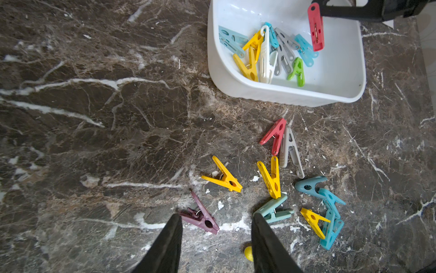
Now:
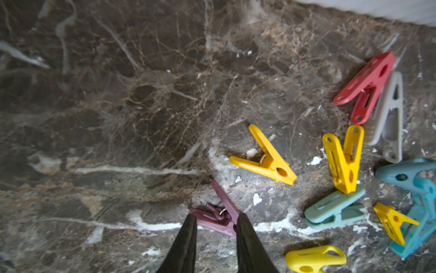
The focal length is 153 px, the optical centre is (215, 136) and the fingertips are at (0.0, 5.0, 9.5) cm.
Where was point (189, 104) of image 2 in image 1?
[178, 145]
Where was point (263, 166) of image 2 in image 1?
[221, 180]
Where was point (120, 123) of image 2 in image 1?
[138, 156]
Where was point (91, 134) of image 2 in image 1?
[120, 162]
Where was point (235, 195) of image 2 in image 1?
[205, 201]
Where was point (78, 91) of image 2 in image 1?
[117, 138]
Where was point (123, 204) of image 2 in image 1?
[133, 208]
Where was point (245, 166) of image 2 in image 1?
[209, 179]
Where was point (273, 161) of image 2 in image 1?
[226, 177]
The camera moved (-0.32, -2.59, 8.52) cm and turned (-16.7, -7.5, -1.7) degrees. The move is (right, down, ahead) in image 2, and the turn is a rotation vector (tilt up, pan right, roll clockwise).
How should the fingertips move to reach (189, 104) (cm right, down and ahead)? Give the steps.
Match in image 1: (178, 145)
Lens distortion: small, but non-square pixels can throw off triangulation
Depth by eye ≈ 10.7 cm
Right of the camera ≈ -1.9 cm
Down from the camera ≈ -2.1 cm
Offset = (right, down, depth) - fingertips = (-1.9, -2.1, 10.7) - (0.0, 5.0, 9.5) = (-1.9, -7.1, 1.2) cm
Between the fingers? no
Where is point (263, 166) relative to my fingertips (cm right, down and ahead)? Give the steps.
Match in image 1: (221, 180)
Lens distortion: small
With the camera's turn undone = (221, 180) rotated by (16.7, 7.5, 1.7) degrees = (240, 135)
Shift in y = 135 - 166 = -31 px
Pixels from centre = 135 - 136 = -1 px
Depth = (focal length × move down - pixels from centre × move ahead) / shift = (153 × (-2.59) - (-1) × 8.52) / (-31) = (-396.27 - (-8.52)) / (-31) = -387.75 / (-31) = 12.5 cm
Right of the camera ≈ 3.9 cm
Down from the camera ≈ 2.3 cm
Offset = (right, down, depth) - fingertips = (3.9, 2.3, 12.5) - (0.0, 5.0, 9.5) = (3.9, -2.7, 3.0) cm
Between the fingers? no
